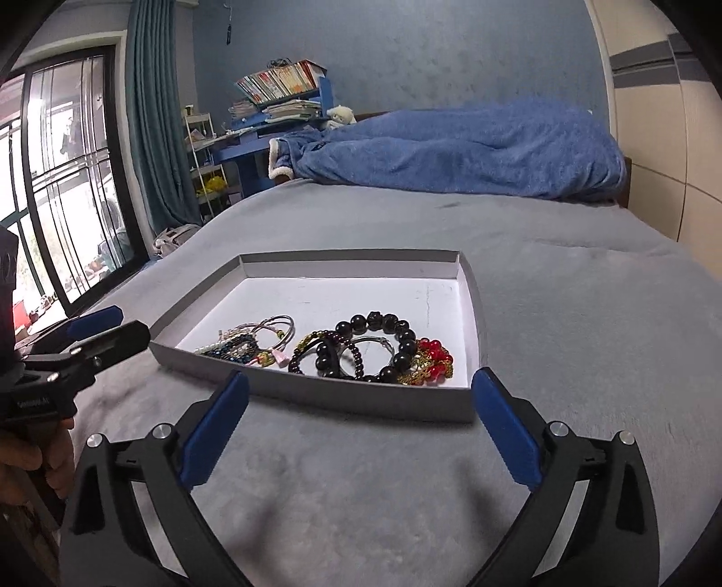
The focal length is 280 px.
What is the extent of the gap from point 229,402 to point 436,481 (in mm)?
116

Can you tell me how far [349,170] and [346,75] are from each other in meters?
1.07

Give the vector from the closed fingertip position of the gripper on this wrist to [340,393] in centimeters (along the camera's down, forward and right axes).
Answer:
(2.2, 3.2, -1.2)

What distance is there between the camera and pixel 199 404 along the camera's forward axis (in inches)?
3.10

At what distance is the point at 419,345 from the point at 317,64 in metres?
2.05

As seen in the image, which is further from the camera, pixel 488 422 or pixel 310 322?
pixel 310 322

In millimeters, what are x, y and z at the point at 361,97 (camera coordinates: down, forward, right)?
(-1293, 1474, 27)

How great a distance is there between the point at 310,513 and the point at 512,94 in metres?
1.95

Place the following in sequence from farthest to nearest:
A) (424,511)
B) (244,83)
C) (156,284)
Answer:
(244,83) → (156,284) → (424,511)

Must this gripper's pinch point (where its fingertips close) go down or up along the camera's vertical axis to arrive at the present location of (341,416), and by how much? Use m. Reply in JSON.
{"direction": "down", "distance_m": 0.043}

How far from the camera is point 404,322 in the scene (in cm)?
22.8

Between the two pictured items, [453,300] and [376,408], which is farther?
[453,300]

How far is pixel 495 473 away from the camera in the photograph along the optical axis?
119 millimetres

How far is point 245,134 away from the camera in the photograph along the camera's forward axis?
1.37 m

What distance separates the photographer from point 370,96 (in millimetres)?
1454

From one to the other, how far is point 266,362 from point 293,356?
25 millimetres

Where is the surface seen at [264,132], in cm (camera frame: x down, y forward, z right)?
(-94.2, 133.9, -53.5)

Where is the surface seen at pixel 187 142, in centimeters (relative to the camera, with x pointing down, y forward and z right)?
(-121.8, 165.3, -134.7)

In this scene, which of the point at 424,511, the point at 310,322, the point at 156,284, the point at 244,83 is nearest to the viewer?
the point at 424,511

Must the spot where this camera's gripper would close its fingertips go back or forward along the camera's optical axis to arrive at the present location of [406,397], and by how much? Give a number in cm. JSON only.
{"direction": "forward", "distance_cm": 2.0}

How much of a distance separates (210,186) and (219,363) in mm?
2311

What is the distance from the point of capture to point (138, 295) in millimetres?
376

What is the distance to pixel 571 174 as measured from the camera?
23.81 inches

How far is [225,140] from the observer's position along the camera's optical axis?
1436 millimetres

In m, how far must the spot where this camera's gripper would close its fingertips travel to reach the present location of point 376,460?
0.06

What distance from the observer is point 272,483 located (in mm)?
131

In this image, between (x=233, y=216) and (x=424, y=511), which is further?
(x=233, y=216)
